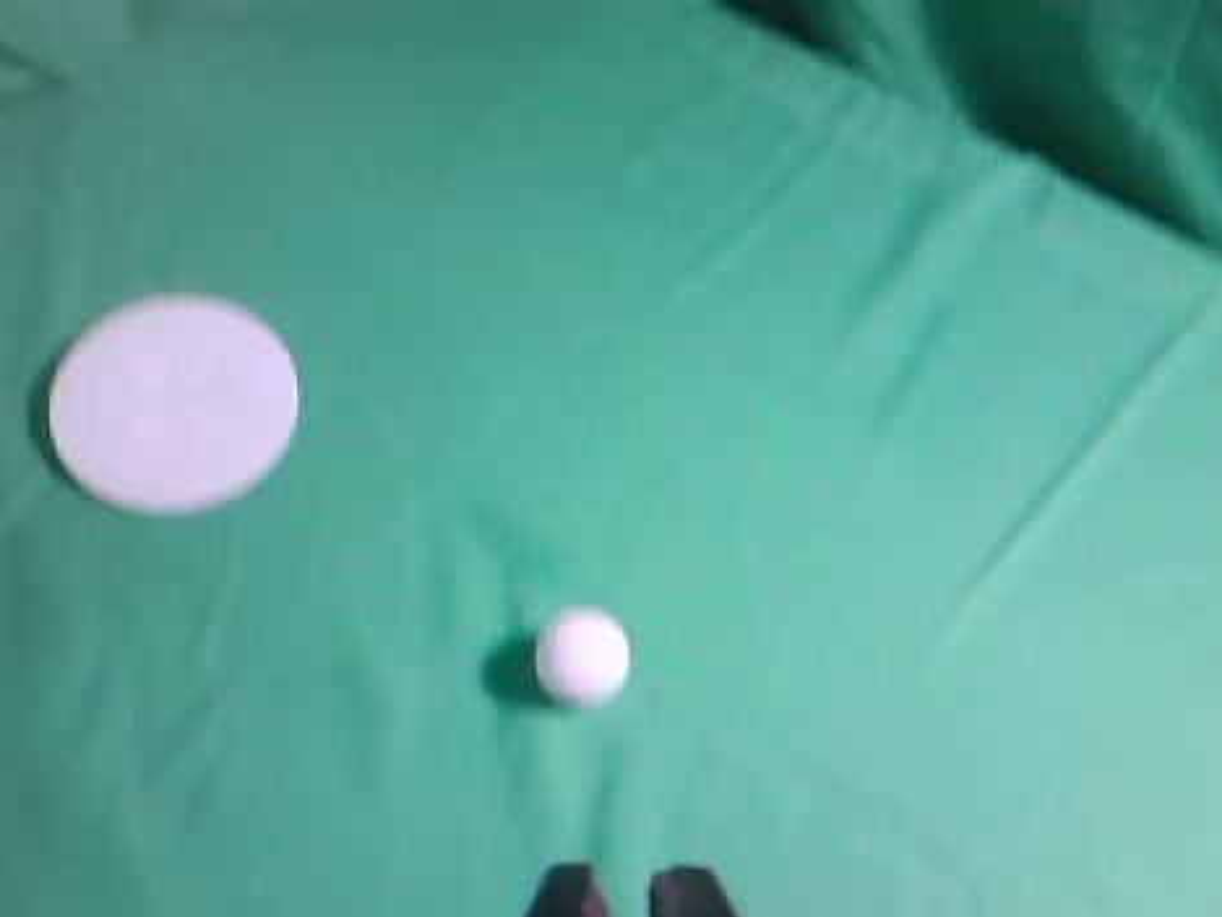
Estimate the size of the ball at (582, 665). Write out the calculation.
True span ≈ 4.2 cm
Opposite edges: (582, 608), (582, 707)
Span in pixels = 707 − 608 = 99 px
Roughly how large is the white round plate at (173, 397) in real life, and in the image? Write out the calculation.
True span ≈ 12.5 cm
Opposite edges: (50, 403), (298, 403)
Span in pixels = 298 − 50 = 248 px
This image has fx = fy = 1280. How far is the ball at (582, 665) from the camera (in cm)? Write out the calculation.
Depth = focal length × true span ÷ span in pixels = 1280 × 4.2 ÷ 99 = 54.3 cm
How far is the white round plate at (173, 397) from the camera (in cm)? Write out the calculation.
Depth = focal length × true span ÷ span in pixels = 1280 × 12.5 ÷ 248 = 64.5 cm
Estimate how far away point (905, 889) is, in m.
0.52
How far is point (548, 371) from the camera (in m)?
0.66
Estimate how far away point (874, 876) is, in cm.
52.5
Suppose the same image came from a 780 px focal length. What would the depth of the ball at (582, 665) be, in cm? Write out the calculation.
Depth = focal length × true span ÷ span in pixels = 780 × 4.2 ÷ 99 = 33.1 cm
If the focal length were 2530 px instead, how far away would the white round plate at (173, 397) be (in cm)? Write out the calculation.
Depth = focal length × true span ÷ span in pixels = 2530 × 12.5 ÷ 248 = 127.5 cm
